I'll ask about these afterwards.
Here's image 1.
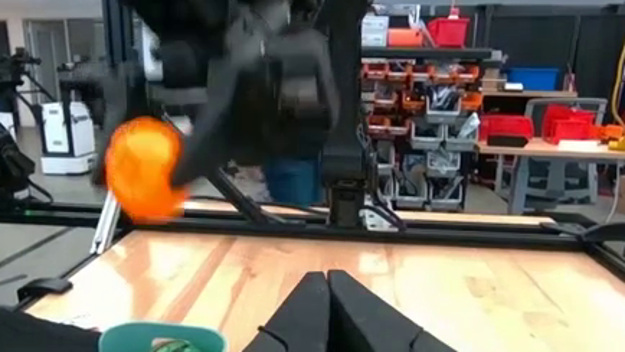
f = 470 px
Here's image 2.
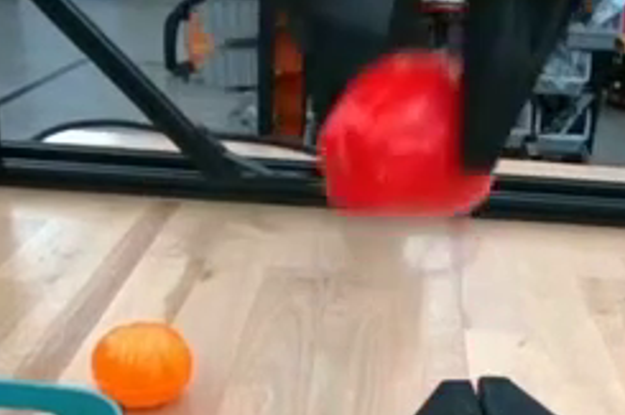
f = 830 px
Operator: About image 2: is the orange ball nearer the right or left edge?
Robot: left
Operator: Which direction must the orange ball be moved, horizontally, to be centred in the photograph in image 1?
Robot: right
